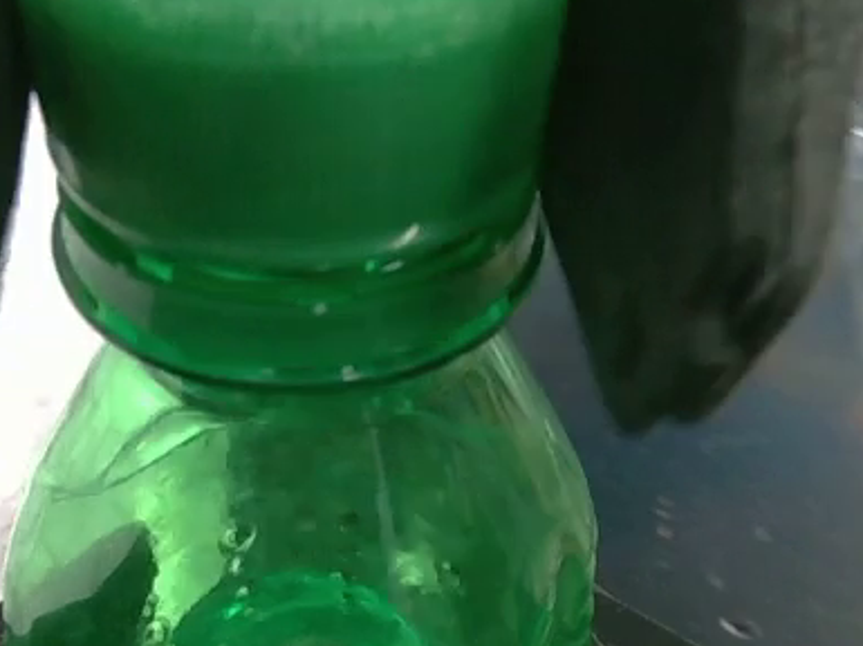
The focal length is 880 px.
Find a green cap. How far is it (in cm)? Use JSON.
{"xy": [294, 77], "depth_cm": 5.1}
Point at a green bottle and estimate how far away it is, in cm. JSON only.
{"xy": [303, 552], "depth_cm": 7.7}
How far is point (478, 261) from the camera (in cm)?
6.9
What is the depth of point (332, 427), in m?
0.075
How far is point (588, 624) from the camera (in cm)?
9.6
